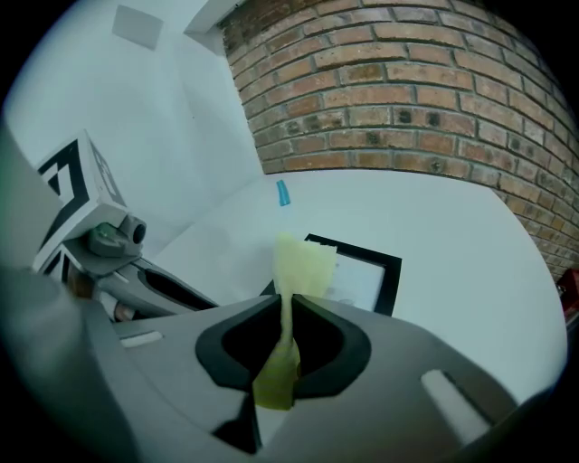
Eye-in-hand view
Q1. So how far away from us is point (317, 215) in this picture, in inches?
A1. 8.9 inches

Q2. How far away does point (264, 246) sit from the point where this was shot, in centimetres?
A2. 19.9 centimetres

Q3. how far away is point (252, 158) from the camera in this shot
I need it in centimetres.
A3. 49.9 centimetres

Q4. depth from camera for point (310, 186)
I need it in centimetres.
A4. 33.3 centimetres

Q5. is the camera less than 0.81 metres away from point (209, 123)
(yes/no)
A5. yes

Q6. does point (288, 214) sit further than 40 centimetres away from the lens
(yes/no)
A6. no

